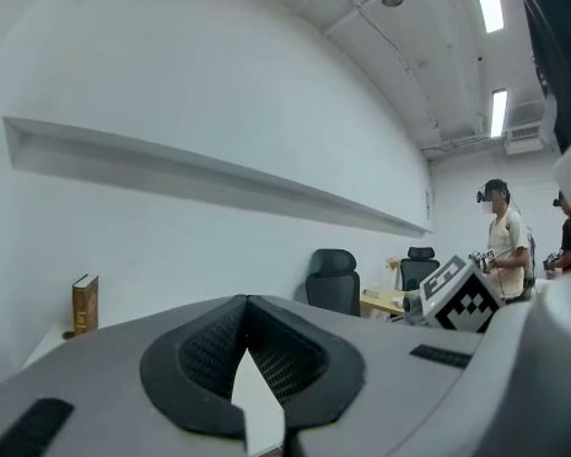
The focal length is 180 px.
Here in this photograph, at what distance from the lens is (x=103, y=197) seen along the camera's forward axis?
1.599ft

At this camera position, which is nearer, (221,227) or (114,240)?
(114,240)

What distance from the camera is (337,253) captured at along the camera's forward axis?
1.30 metres

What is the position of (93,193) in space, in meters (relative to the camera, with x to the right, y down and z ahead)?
(-0.709, -0.111, 0.460)

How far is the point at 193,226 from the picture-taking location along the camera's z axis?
29.14 inches

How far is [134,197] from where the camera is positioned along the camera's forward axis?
569 mm

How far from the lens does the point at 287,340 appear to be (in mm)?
77

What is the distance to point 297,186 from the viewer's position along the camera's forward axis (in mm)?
1001

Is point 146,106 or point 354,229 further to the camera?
point 354,229

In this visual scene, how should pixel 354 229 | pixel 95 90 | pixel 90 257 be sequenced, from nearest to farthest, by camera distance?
1. pixel 95 90
2. pixel 90 257
3. pixel 354 229

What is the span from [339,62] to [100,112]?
203.5cm

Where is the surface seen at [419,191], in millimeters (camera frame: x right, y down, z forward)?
(2454, -603, 3091)

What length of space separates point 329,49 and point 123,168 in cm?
201.9

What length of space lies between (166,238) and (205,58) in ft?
2.74

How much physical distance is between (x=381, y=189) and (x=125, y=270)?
1992 mm

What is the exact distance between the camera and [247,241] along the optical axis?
927 millimetres

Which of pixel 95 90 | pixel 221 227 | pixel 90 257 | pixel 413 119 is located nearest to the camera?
pixel 95 90

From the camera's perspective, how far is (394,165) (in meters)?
2.10

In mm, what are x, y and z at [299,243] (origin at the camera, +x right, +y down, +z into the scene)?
(84, 96, 1171)

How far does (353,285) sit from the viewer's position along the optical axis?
1.35 m

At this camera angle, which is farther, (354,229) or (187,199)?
(354,229)

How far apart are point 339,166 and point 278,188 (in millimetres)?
475

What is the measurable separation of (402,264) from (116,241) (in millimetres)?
3017
